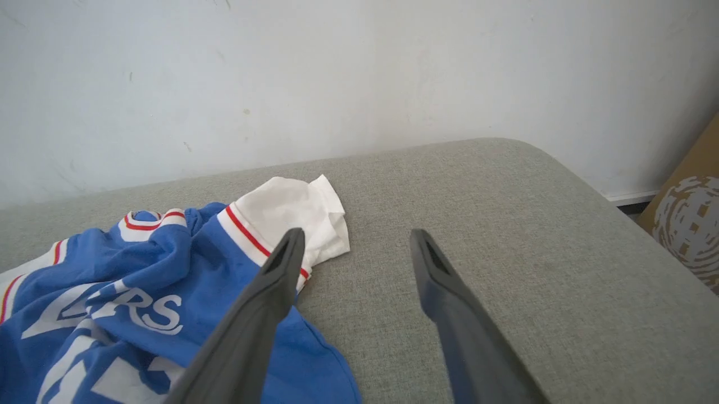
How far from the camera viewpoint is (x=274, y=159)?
523 millimetres

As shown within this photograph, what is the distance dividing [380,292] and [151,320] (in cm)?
16.7

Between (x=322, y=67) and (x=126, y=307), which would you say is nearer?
(x=126, y=307)

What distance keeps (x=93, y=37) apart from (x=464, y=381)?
567mm

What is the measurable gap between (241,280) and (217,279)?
18 millimetres

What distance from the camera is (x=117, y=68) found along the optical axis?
39.7 cm

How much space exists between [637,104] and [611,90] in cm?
7.9

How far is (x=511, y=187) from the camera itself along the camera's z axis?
31.5cm

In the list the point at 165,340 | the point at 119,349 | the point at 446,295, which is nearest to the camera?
the point at 446,295

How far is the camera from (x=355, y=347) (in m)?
0.185

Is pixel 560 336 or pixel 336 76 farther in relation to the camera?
pixel 336 76

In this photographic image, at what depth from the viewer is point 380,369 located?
0.174 meters

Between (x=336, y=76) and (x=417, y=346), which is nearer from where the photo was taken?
(x=417, y=346)

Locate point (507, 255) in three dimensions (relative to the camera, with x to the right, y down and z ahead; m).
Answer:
(0.129, 0.047, 0.237)

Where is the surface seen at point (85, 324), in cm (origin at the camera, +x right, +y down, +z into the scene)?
(-18.6, 8.5, 18.2)

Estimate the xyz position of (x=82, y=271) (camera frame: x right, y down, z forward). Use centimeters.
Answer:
(-22.0, 5.7, 21.3)

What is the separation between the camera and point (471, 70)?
0.448 metres

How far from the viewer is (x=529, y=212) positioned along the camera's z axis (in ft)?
0.917

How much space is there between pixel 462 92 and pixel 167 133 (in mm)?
512

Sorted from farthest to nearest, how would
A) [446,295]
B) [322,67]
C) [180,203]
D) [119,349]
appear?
1. [322,67]
2. [180,203]
3. [119,349]
4. [446,295]

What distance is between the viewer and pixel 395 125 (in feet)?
1.645

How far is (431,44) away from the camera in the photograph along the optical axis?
417 millimetres

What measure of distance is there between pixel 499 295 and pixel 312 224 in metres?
0.168
